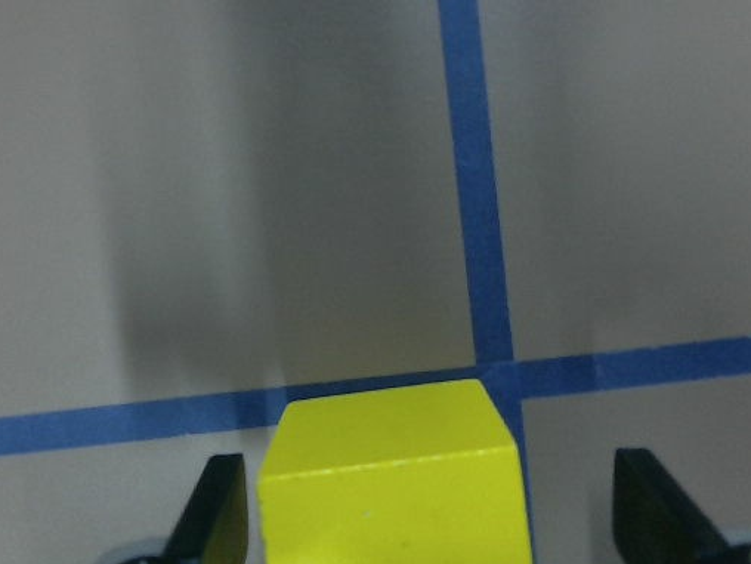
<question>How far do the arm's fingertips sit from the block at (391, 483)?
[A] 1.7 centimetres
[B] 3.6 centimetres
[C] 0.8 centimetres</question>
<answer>B</answer>
